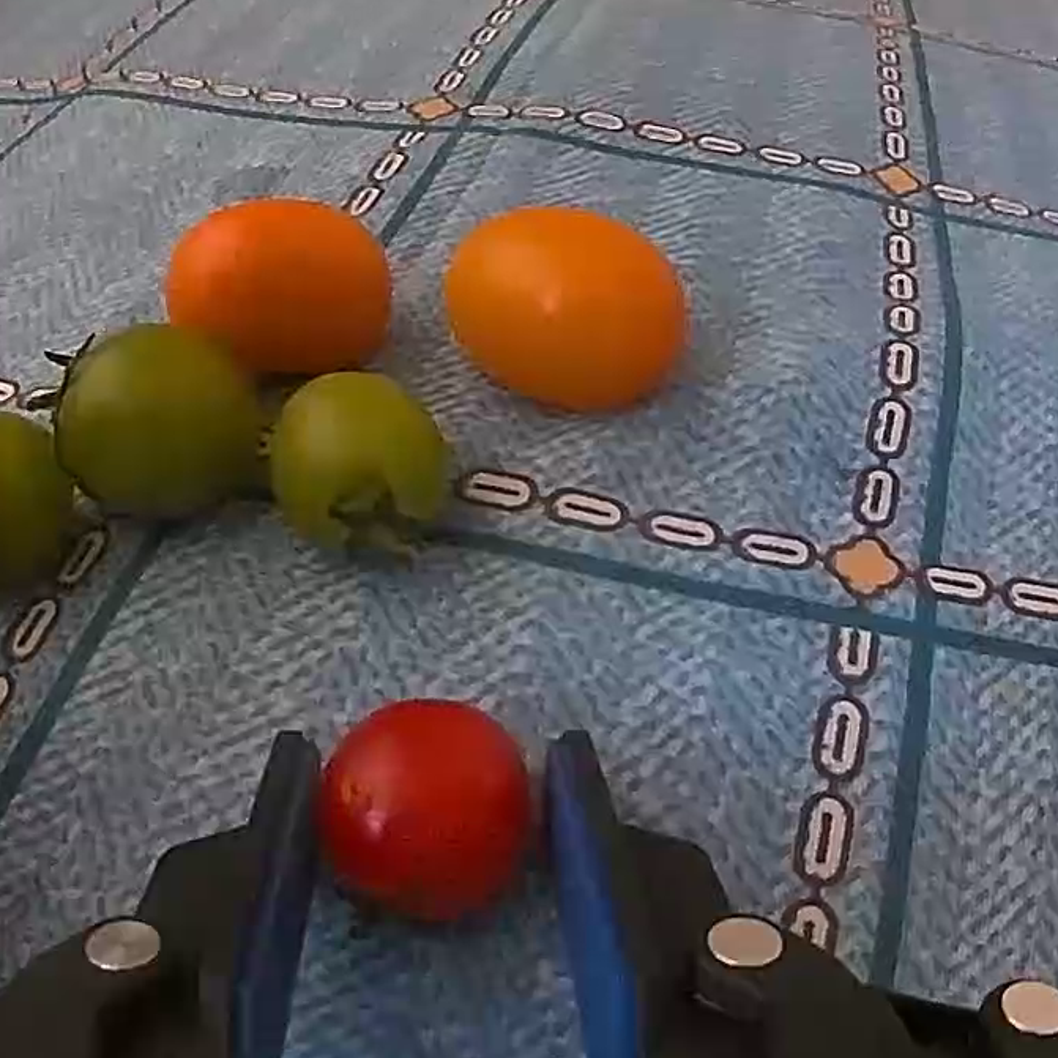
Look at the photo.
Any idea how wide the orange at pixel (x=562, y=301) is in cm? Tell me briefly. Edge to edge, the orange at pixel (x=562, y=301) spans 4.3 centimeters.
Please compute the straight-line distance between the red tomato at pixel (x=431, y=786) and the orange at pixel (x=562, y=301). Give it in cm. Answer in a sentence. The distance from the red tomato at pixel (x=431, y=786) to the orange at pixel (x=562, y=301) is 8.7 centimeters.
